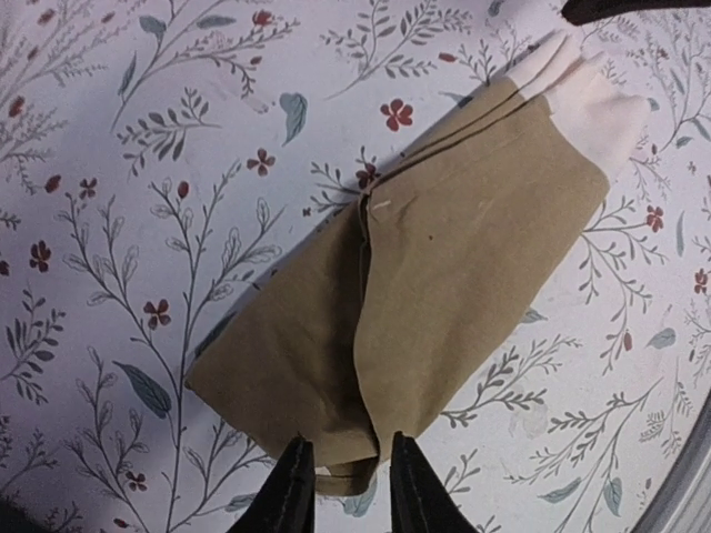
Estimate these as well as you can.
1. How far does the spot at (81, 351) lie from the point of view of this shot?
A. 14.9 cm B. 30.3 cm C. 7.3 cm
A.
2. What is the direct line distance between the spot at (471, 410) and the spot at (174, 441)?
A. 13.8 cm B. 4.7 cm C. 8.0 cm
A.
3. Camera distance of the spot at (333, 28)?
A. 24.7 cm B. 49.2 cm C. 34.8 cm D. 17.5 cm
D.
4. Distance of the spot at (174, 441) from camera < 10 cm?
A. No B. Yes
A.
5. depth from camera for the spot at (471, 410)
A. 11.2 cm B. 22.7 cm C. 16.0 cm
C.
